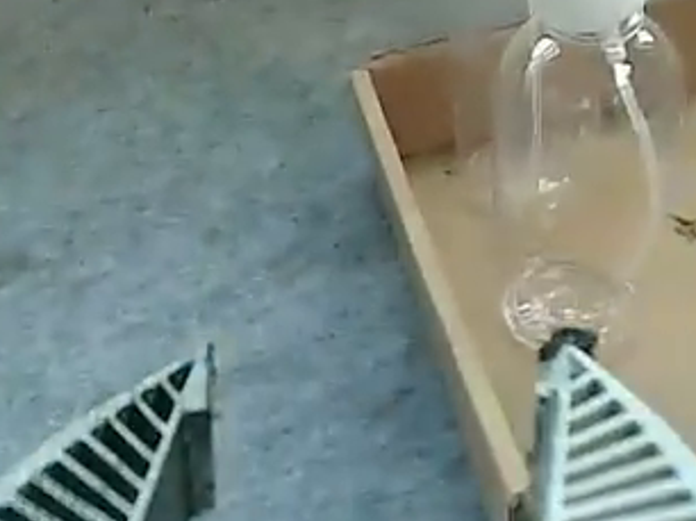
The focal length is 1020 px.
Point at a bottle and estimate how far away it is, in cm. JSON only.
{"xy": [590, 101], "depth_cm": 22.5}
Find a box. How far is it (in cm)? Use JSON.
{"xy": [685, 356], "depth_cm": 27.0}
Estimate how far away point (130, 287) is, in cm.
32.8
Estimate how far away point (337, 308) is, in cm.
30.6
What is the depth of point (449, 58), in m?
0.313
